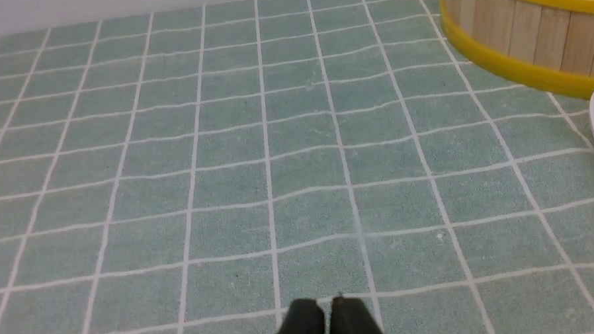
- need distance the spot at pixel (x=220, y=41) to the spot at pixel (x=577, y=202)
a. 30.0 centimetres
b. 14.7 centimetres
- a.
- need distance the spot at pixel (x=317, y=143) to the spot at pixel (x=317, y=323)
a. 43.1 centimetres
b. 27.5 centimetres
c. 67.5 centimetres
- b.
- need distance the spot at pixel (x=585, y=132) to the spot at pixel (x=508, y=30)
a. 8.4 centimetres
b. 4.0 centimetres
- a.
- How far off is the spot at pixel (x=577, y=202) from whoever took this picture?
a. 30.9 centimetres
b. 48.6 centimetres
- a.
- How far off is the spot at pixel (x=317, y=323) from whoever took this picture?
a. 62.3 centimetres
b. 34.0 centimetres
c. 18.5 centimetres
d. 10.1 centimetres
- d.
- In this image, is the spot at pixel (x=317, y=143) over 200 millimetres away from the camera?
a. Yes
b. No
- a.
